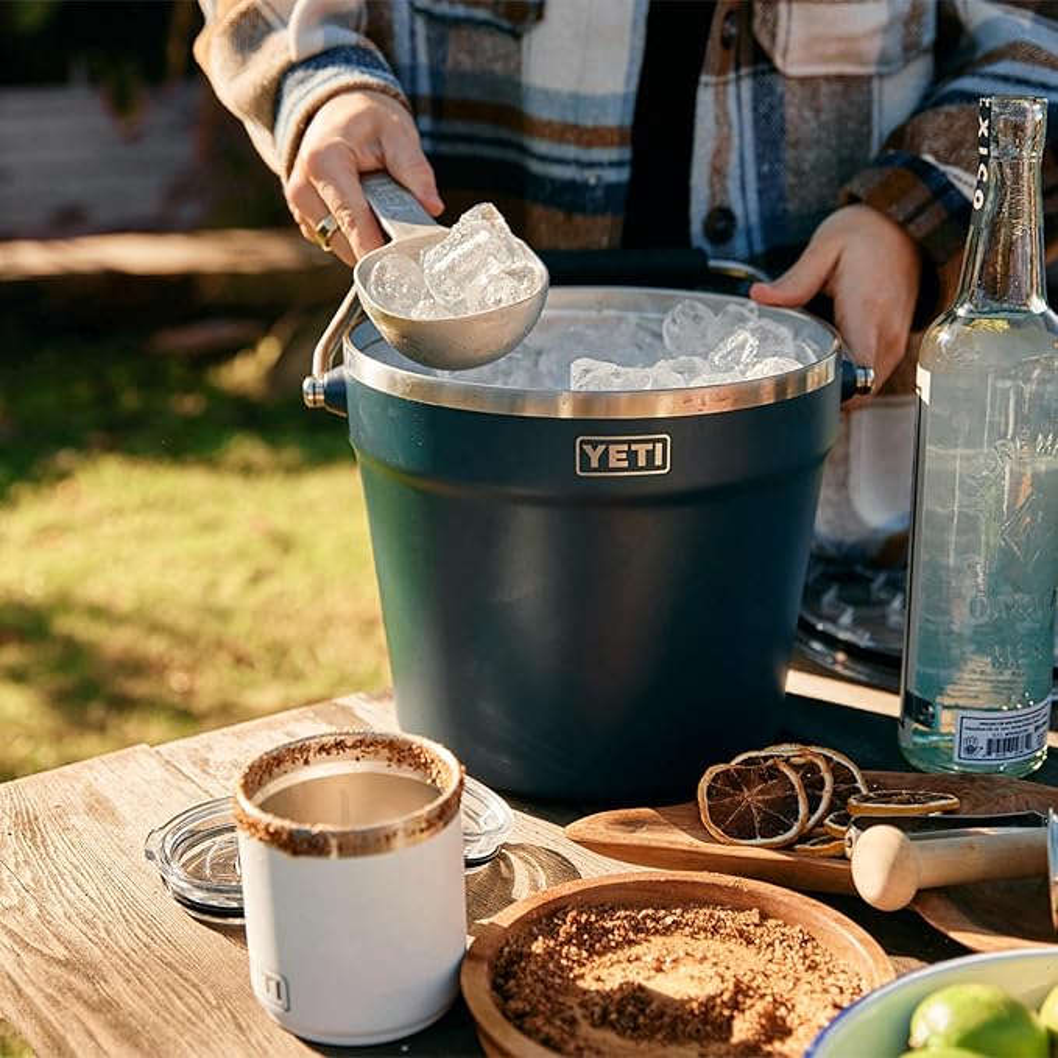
What's the depth of the stainless steel rim near x=610, y=399 in this frame? Measure in m. No need to be exact.
Approx. 1.2 m.
From this vantage point, how far off is the metal ice scoop? Measure in m. No need to be exact.
Approx. 1.3 m.
Distance between the stainless steel rim near x=610, y=399 and the metal ice scoop near x=446, y=331 please
Measure in m. No need to be exact.
Approx. 0.1 m.
3 m — is the dried citrus slice near x=901, y=803 closer than that to the camera? Reply YES or NO.
YES.
How much distance separates the camera from the surface at x=603, y=264? Measure in m. No need to be exact.
Approx. 1.5 m.
camera to the yeti ice bucket distance pls
Measure in m. No need to be exact.
Approx. 1.3 m.
distance from camera to the surface at x=673, y=67? Measure in m. No need to be exact.
Approx. 1.7 m.
